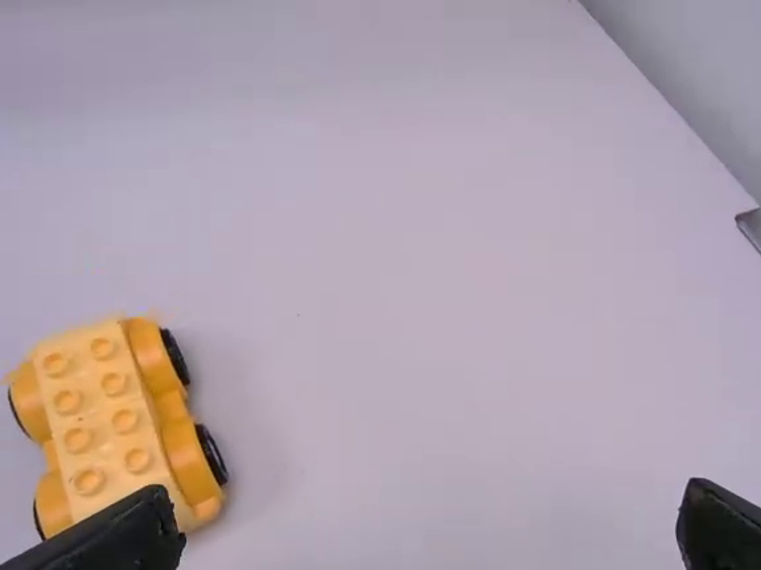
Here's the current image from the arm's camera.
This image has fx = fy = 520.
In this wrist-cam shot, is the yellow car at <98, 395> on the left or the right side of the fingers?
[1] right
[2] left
[2] left
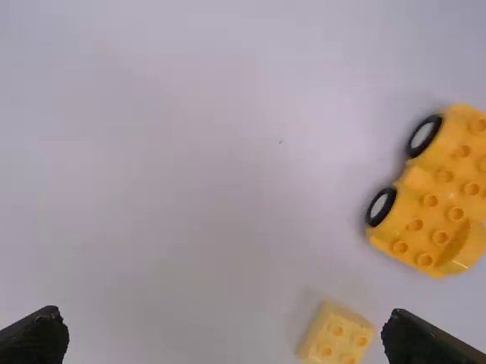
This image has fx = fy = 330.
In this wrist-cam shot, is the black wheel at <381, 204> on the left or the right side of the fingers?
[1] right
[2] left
[1] right
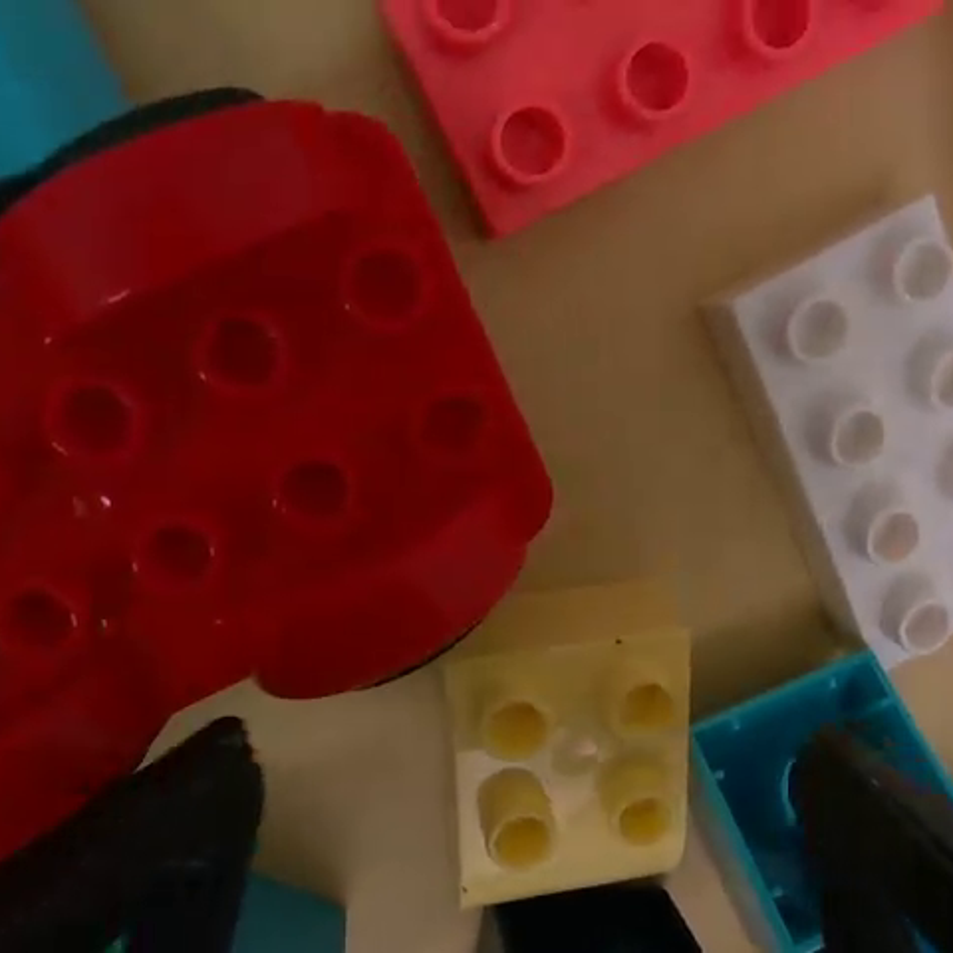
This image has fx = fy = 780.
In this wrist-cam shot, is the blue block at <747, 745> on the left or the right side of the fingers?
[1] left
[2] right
[2] right
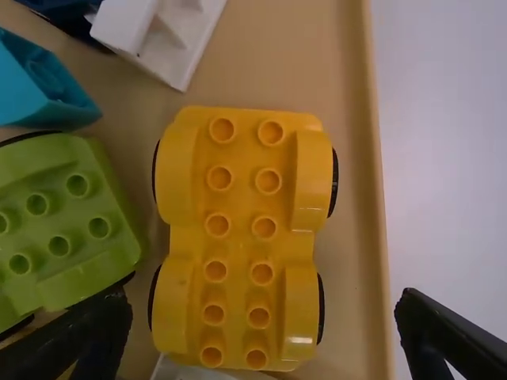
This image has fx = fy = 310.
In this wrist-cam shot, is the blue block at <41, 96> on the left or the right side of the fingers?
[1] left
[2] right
[1] left
